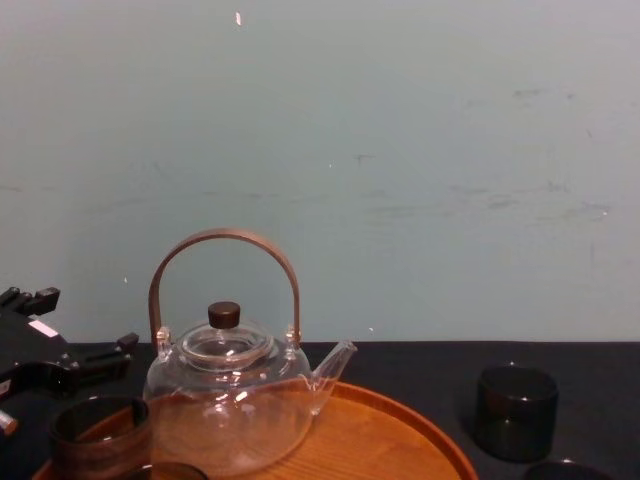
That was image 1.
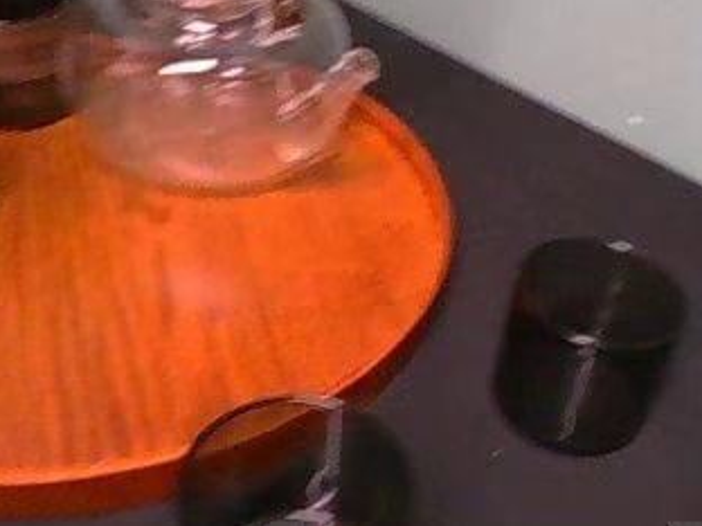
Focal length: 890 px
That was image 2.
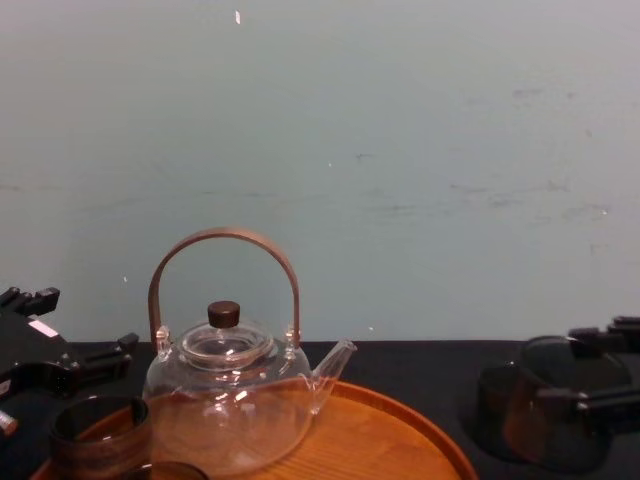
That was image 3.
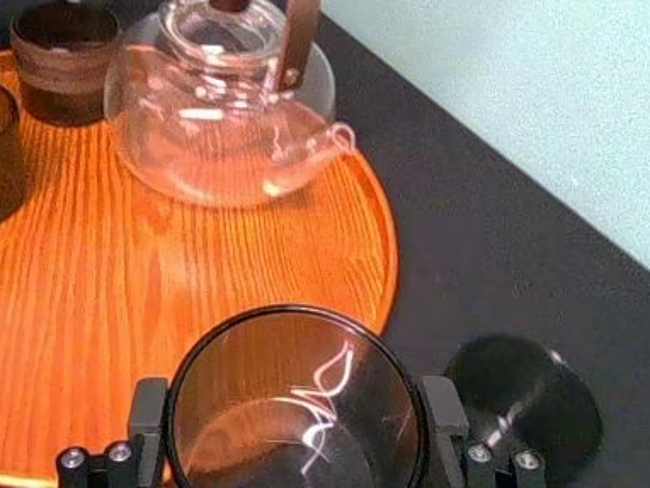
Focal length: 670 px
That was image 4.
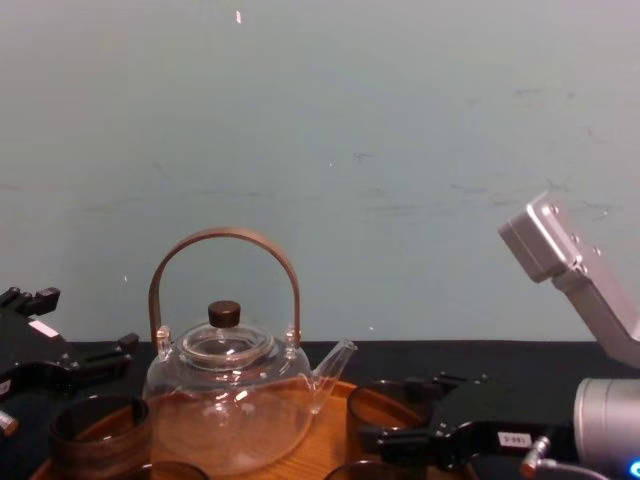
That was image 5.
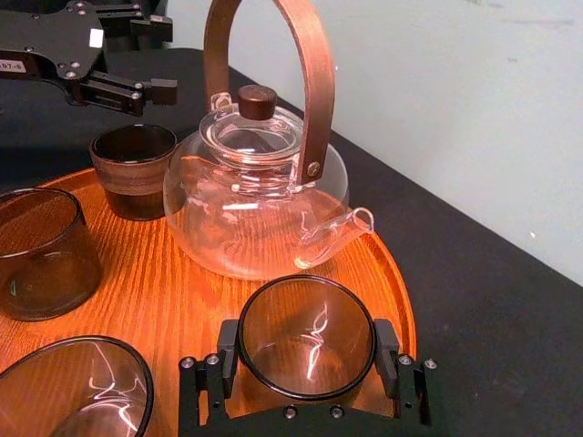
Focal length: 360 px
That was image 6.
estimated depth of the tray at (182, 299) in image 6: 25.4 cm
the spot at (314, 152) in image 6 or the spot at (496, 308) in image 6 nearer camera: the spot at (314, 152) in image 6
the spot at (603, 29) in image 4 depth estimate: 42.6 cm
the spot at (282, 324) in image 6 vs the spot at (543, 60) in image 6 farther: the spot at (543, 60) in image 6
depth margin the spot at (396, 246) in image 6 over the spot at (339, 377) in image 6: 12.7 cm
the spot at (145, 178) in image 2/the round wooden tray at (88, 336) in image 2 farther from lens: the spot at (145, 178) in image 2
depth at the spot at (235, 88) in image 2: 41.6 cm
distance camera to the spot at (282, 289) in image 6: 19.1 cm
